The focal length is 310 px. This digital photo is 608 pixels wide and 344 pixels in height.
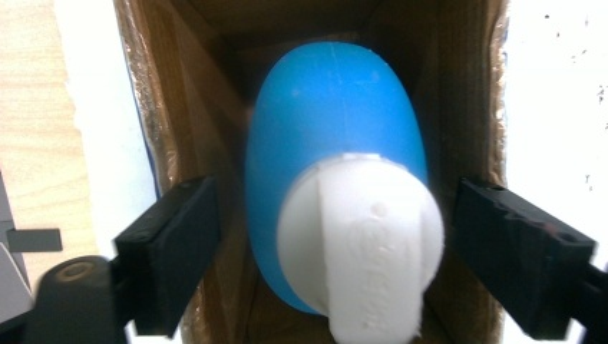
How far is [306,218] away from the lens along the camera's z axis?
58 mm

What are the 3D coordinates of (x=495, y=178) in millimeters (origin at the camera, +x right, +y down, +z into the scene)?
(51, 2, 83)

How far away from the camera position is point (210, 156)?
126 millimetres

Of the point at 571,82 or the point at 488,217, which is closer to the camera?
the point at 488,217

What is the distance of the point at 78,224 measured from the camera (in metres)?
0.273

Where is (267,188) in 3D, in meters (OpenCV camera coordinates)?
(-0.009, 0.004, 0.077)

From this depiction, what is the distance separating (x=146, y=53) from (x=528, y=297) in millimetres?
108

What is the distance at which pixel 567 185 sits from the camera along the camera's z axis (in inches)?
10.31

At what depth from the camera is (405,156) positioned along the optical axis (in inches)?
3.19

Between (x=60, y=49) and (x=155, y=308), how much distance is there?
0.279 meters

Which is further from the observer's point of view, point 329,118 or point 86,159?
point 86,159

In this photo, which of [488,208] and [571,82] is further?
[571,82]

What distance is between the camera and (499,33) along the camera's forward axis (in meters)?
0.082

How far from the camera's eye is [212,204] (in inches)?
3.38

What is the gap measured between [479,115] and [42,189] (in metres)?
0.332

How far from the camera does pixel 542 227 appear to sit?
63 millimetres

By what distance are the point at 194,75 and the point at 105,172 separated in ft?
0.620

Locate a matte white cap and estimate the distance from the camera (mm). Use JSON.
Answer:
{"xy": [363, 242], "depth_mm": 52}
